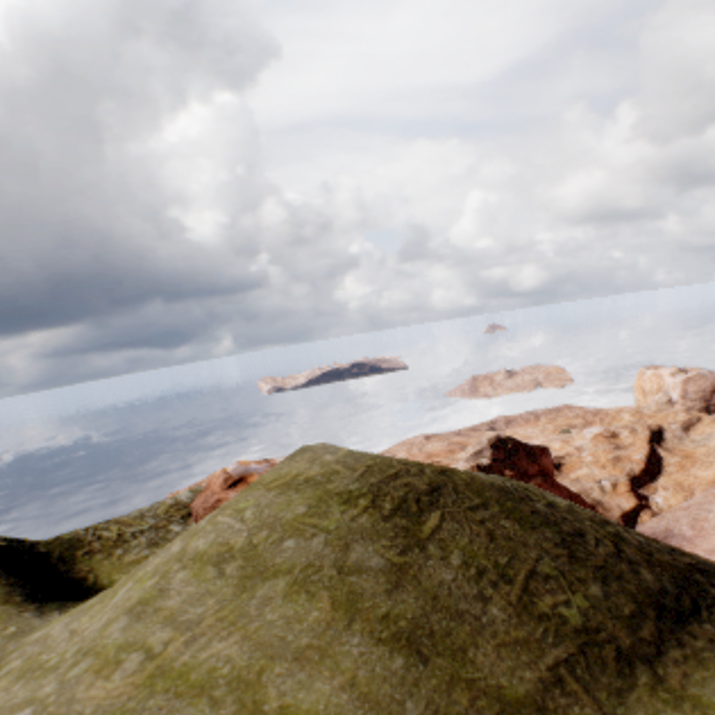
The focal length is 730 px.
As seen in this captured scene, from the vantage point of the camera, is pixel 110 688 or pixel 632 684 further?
pixel 110 688

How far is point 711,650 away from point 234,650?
1130 cm

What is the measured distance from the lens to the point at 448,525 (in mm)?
18456

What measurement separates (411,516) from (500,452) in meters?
19.9

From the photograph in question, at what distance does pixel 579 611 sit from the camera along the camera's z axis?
1636 centimetres

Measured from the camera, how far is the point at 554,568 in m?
17.7

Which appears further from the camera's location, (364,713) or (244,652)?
(244,652)

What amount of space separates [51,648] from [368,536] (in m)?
9.78

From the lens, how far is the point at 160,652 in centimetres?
1615

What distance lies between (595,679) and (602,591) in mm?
3230

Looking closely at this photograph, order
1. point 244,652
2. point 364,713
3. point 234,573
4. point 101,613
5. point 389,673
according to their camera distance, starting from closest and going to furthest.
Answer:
1. point 364,713
2. point 389,673
3. point 244,652
4. point 234,573
5. point 101,613

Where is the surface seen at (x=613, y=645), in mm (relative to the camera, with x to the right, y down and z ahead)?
(5947, 6784, 15548)

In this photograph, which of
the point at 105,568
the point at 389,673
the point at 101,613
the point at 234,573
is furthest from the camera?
the point at 105,568

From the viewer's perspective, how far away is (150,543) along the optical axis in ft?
125

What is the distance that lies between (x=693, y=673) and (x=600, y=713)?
3122 millimetres

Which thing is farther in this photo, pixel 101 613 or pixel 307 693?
pixel 101 613

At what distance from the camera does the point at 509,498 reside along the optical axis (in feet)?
67.5

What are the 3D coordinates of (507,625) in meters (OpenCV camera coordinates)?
(3.40, 6.15, 15.44)

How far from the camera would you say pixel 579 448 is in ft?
204

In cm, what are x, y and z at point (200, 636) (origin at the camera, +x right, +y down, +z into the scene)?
(-343, 641, 1616)

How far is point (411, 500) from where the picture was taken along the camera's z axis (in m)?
19.2

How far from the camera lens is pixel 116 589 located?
22.4m

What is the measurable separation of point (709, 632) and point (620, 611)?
2713 mm
